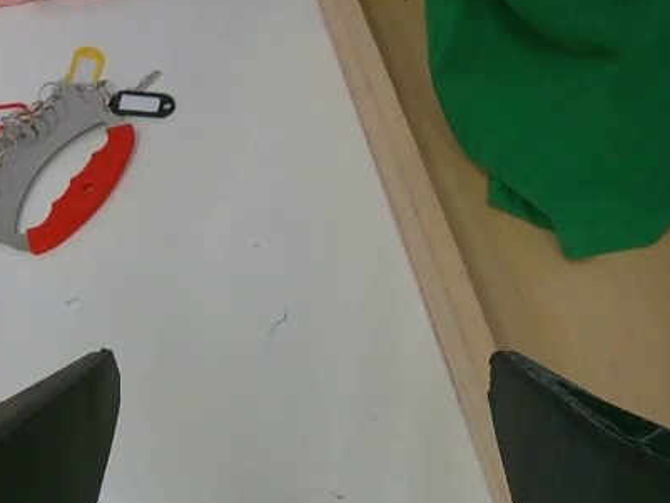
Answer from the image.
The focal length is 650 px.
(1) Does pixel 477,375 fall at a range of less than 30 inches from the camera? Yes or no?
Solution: yes
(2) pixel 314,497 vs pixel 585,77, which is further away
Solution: Looks like pixel 585,77.
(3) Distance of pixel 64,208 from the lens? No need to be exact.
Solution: Estimated at 17 inches.
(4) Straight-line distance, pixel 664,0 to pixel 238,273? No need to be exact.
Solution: Roughly 13 inches in a straight line.
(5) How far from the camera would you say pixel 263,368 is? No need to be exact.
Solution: 16 inches.
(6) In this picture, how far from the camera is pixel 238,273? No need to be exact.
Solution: I'd estimate 17 inches.
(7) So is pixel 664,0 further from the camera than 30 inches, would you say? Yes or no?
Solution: no
